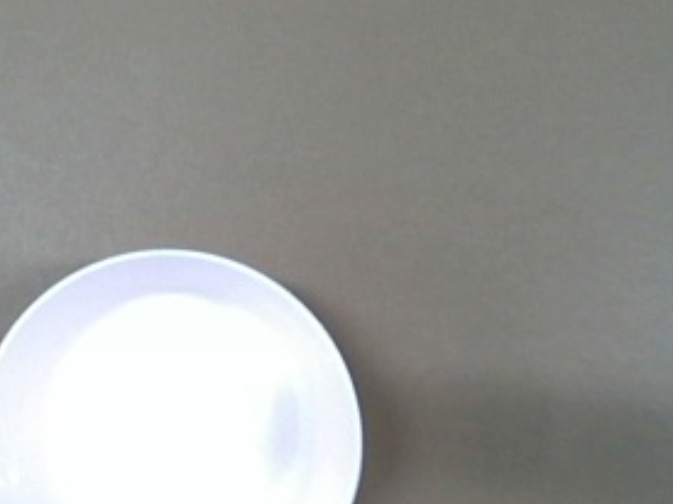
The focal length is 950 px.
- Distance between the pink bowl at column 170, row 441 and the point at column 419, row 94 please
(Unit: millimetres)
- Approximately 148 millimetres.
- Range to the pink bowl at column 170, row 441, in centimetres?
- Approximately 32.0 centimetres.
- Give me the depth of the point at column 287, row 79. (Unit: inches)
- Approximately 13.3 inches.
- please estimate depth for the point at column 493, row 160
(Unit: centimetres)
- Approximately 34.3 centimetres.
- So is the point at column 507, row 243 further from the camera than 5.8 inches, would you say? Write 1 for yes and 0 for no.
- 1
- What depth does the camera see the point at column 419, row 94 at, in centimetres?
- Approximately 34.2 centimetres.
